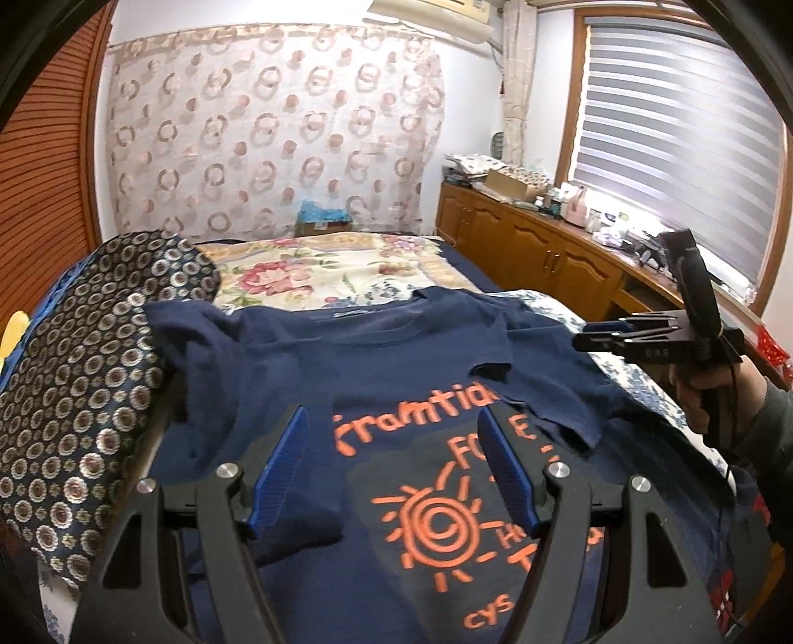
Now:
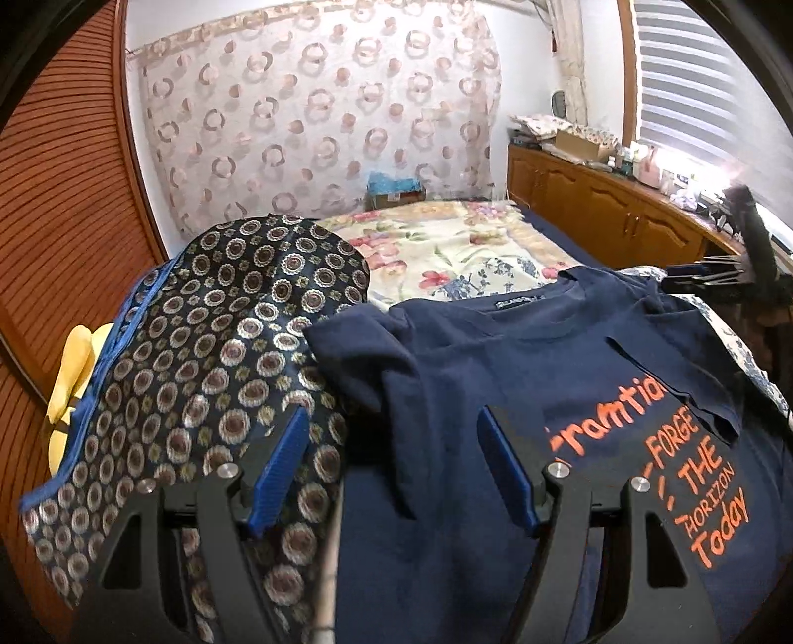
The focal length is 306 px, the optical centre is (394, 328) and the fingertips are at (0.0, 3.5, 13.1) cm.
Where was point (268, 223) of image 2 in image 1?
[152, 236]
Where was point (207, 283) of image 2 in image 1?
[107, 277]
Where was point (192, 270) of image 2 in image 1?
[99, 266]
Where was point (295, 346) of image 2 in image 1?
[144, 322]
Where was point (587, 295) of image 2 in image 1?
[426, 309]
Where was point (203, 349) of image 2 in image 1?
[92, 319]
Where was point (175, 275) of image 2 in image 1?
[87, 268]
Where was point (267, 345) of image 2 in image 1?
[127, 320]
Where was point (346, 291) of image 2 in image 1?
[192, 290]
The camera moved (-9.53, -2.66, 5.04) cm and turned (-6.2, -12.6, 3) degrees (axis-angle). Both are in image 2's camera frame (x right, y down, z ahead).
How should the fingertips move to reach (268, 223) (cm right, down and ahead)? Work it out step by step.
Same point in image 1: (152, 236)
Lens distortion: too large to triangulate
Depth ~ 20.5 cm
Right of the camera ~ -9.4 cm
Down from the camera ~ -7.9 cm
Offset = (right, down, depth) - fingertips = (-9.4, -7.9, 20.5) - (0.0, 3.5, 13.1) = (-9.4, -11.4, 7.4) cm
Between the fingers? no
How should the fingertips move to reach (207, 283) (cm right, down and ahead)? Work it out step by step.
Same point in image 1: (107, 277)
Lens distortion: too large to triangulate
Depth ~ 18.4 cm
Right of the camera ~ -13.1 cm
Down from the camera ~ -3.2 cm
Offset = (right, down, depth) - fingertips = (-13.1, -3.2, 18.4) - (0.0, 3.5, 13.1) = (-13.1, -6.7, 5.3) cm
Between the fingers? no
